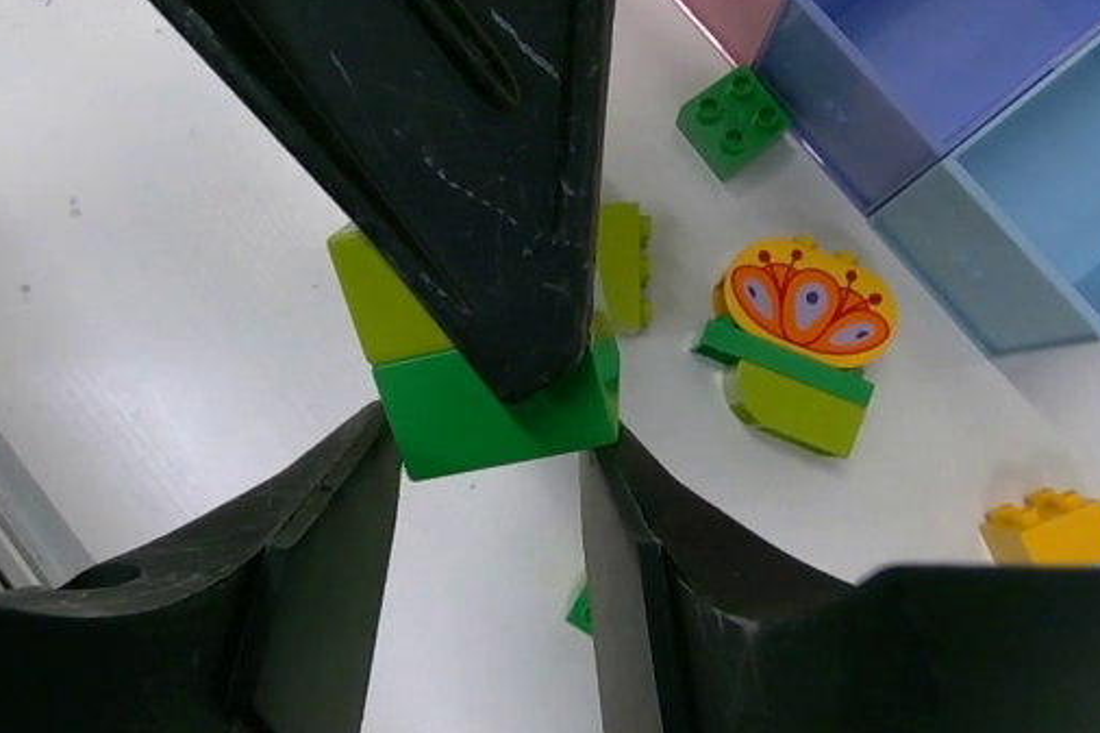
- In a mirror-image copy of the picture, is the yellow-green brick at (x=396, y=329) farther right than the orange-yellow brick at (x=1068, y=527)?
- Yes.
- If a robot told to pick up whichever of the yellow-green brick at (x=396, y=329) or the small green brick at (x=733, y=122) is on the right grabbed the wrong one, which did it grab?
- The yellow-green brick.
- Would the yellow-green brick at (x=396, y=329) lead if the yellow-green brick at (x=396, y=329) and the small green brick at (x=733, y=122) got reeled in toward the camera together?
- Yes.
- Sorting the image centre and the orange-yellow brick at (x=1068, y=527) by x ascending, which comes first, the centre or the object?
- The centre.
